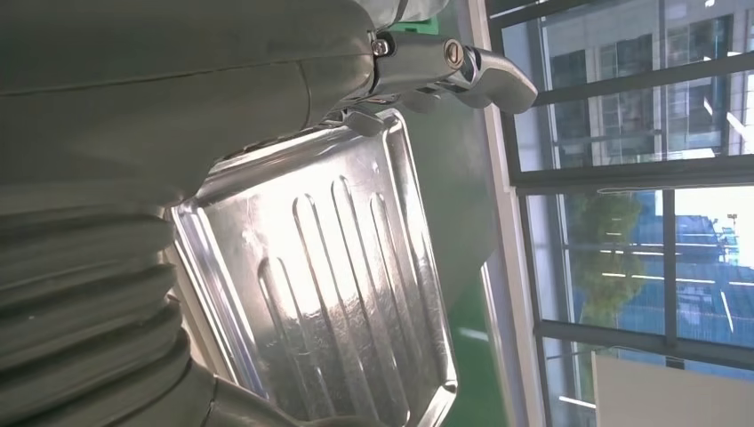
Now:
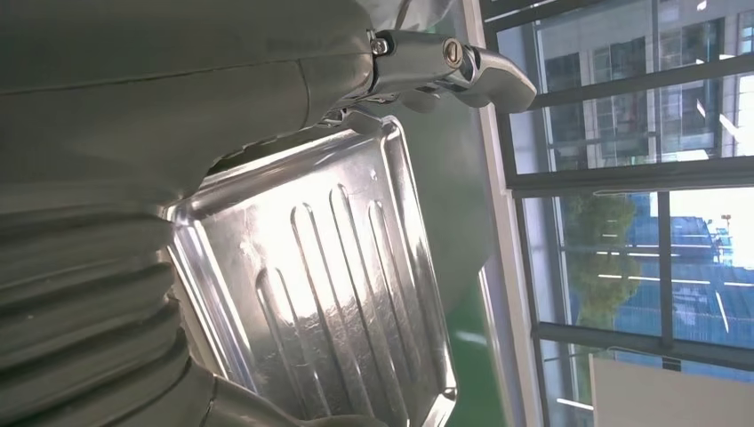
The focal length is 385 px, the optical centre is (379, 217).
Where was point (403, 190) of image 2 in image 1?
[405, 184]
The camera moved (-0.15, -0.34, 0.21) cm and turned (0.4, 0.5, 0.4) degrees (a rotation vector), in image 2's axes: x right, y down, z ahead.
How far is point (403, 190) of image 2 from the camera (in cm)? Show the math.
In image 1: (405, 184)
Lens distortion: small
Without the rotation = (405, 184) rotated by (-0.4, -0.5, -0.4) degrees = (401, 187)
Parallax in y = 187 − 190 = -3 px, too small to triangulate
Estimated depth ≈ 31.5 cm
